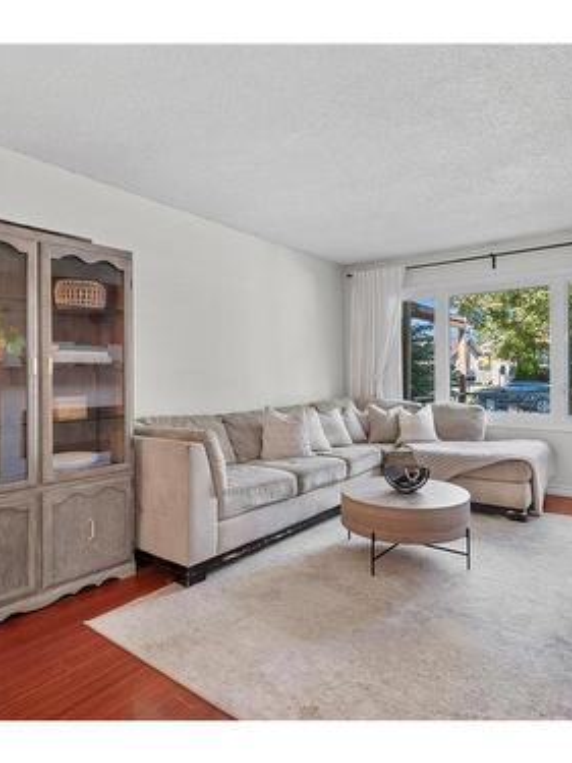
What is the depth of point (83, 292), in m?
2.73
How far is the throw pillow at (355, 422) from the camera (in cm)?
499.2
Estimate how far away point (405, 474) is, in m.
3.02
